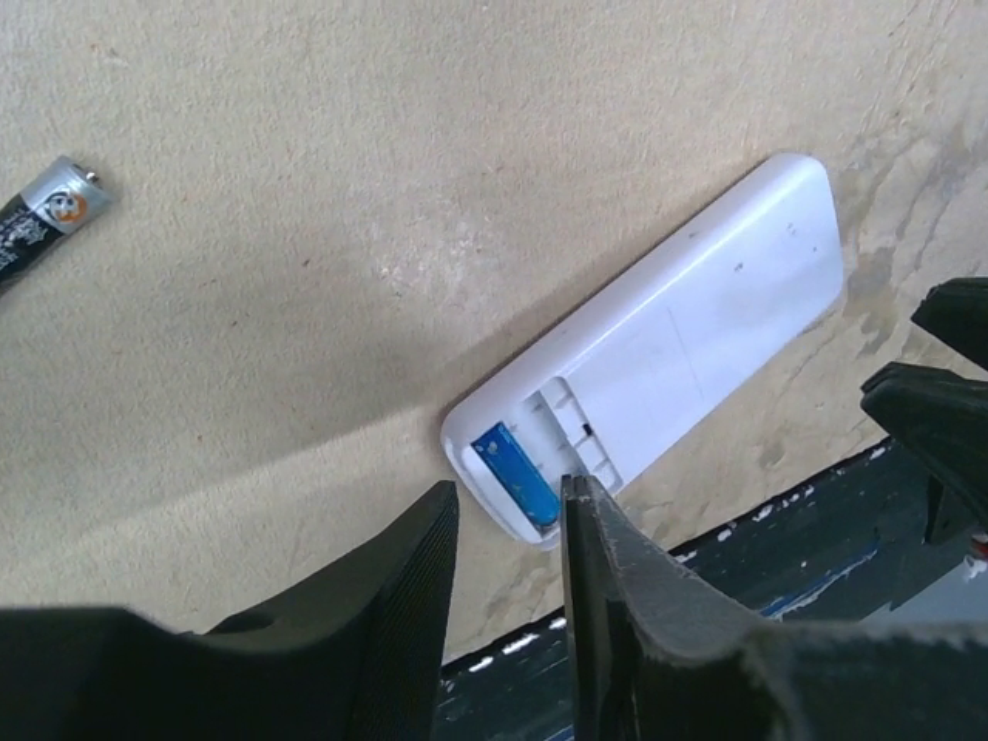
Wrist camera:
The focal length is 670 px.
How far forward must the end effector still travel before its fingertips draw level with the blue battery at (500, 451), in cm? Estimated 2.0 cm.
